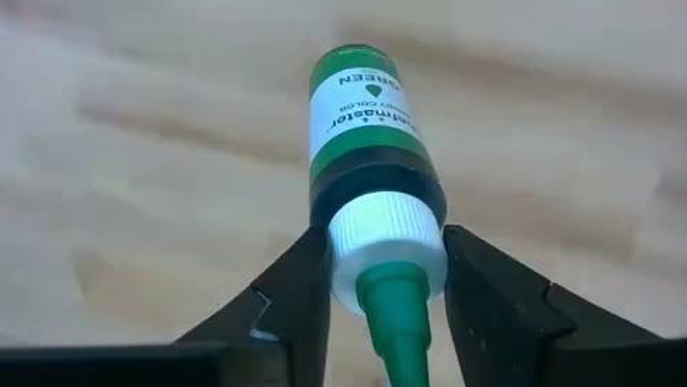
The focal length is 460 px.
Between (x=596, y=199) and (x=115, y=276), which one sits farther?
(x=115, y=276)

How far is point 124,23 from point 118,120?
0.057m

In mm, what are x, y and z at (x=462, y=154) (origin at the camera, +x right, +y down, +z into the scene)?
(66, -22, 250)

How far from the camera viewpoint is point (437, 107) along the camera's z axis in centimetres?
24.4

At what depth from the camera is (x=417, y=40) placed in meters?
0.235

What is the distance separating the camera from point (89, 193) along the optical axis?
0.296 metres

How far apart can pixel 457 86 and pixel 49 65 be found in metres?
0.239

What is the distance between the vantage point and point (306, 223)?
27.8 cm

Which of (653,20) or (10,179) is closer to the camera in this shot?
(653,20)

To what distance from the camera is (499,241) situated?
263mm

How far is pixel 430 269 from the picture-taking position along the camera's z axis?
9.9cm

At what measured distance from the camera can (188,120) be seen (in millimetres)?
269

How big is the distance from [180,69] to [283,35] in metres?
0.064

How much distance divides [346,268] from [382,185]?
2.2 cm

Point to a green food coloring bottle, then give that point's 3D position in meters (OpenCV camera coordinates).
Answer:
[365, 134], at (0.006, -0.015, 0.119)

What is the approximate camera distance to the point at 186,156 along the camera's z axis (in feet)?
0.909

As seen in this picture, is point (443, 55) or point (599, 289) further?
point (599, 289)

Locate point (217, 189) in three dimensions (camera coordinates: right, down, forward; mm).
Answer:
(-77, -3, 281)
